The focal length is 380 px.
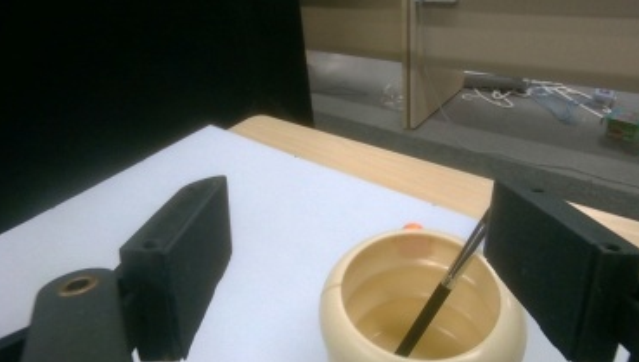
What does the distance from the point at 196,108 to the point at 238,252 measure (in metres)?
1.09

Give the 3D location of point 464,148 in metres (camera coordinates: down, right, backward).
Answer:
(-0.137, 0.606, -1.556)

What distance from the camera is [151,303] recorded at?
69mm

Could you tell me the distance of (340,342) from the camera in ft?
0.59

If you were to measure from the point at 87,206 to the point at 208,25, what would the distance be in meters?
1.01

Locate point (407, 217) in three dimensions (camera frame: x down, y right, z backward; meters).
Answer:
(0.036, 0.088, -0.375)

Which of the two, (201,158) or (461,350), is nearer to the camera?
(461,350)

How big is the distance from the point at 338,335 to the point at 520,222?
0.394ft

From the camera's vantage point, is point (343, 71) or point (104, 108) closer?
point (104, 108)

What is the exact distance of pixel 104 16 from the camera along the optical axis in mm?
1037

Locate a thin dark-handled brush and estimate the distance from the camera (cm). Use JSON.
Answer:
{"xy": [442, 295], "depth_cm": 20.4}

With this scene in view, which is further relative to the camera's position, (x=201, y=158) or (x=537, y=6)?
(x=537, y=6)

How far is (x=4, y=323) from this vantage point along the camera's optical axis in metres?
0.33

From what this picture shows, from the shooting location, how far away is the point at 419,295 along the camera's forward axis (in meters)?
0.25

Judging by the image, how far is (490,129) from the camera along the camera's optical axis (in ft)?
5.42

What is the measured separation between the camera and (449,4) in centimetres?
131.3

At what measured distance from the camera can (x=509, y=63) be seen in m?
1.31

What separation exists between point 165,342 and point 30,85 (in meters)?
1.16
